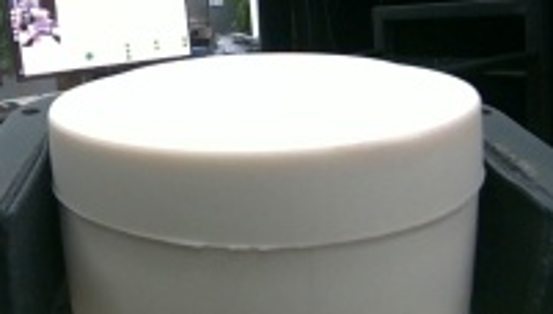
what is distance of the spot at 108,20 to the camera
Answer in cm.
181.2 cm.
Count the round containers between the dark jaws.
There is one round container.
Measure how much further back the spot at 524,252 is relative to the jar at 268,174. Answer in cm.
2.0 cm.
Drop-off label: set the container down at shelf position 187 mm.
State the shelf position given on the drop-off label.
187 mm
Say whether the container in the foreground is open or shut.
shut
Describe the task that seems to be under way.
The gripper seems to be grasping a white round container.
